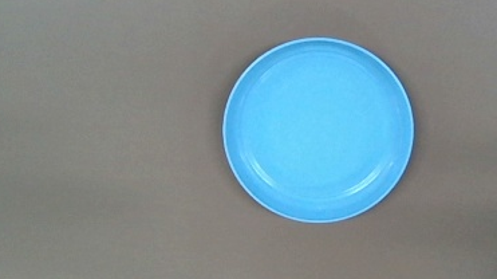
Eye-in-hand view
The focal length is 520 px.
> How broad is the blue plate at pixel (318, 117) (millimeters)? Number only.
203
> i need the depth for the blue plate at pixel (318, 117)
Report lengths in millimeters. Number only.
560
